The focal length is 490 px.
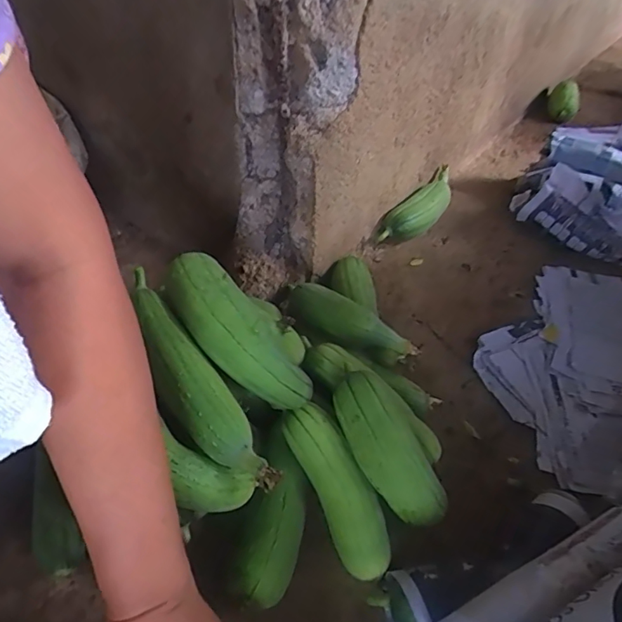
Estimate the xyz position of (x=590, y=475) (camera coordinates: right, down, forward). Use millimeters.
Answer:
(278, 163, 488)

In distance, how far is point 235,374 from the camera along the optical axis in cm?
41.8

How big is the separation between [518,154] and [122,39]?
82.1cm

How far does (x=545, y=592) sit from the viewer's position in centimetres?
35.0

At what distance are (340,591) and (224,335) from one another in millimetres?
242

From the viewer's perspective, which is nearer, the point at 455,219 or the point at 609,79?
the point at 455,219

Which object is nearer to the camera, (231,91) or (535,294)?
(231,91)

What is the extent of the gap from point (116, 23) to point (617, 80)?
1779mm

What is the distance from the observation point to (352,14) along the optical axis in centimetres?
51.2

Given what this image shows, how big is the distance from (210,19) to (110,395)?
16.68 inches

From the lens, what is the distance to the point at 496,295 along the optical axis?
0.711m

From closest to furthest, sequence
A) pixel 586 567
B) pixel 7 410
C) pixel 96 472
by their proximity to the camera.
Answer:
pixel 7 410
pixel 96 472
pixel 586 567

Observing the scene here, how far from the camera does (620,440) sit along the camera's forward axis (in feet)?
1.711

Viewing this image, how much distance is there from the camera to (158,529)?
0.309 meters

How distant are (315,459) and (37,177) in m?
0.313

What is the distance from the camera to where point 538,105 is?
4.031ft

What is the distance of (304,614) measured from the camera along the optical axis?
404 mm

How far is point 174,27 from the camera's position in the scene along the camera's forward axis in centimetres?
55.9

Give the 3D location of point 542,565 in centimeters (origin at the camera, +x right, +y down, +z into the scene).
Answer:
(17.8, 19.6, 37.6)

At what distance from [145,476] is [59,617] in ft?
0.700

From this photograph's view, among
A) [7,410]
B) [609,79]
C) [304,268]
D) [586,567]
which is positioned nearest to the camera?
[7,410]

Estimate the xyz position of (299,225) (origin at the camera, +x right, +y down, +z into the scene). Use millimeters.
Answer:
(-15, -107, 615)
